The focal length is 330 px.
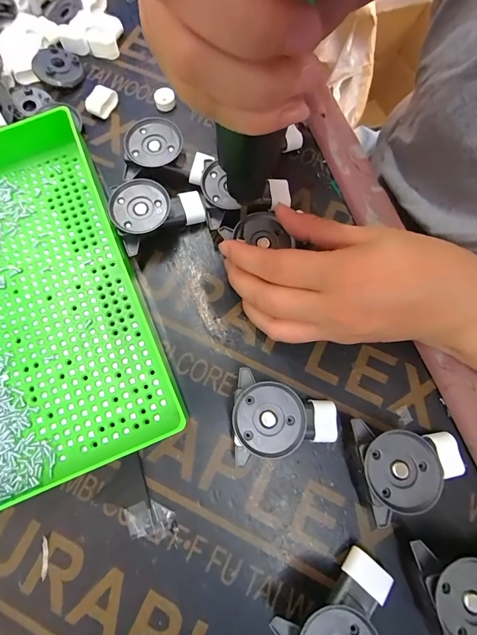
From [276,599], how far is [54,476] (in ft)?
0.497

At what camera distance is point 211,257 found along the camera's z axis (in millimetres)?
248

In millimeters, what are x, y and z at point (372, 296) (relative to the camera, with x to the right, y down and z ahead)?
(69, -11, 174)

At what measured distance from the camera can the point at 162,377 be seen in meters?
0.211

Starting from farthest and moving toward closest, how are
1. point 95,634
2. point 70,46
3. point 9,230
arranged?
point 70,46 > point 9,230 > point 95,634

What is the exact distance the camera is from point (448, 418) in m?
0.222

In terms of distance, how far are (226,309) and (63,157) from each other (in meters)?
0.180

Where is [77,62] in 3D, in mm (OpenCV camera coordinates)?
(-145, -229, 280)

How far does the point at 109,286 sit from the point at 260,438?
144 millimetres

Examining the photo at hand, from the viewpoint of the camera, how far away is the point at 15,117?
258 mm

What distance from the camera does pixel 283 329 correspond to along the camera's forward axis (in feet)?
0.667

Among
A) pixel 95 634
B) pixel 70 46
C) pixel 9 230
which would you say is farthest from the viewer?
pixel 70 46

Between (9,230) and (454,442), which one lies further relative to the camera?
(9,230)

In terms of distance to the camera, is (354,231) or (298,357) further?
(298,357)

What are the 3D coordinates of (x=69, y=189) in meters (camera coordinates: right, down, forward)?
(-0.132, -0.099, 0.244)

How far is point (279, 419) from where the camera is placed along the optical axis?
19.7 centimetres

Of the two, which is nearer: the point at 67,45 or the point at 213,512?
the point at 213,512

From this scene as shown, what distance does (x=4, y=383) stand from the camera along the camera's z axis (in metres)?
0.205

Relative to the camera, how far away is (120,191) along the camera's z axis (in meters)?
0.227

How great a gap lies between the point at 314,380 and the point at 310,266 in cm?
8.7

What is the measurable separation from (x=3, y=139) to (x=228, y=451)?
27.5 cm

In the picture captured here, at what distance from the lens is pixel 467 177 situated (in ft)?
0.750

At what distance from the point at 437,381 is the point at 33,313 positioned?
0.917 feet
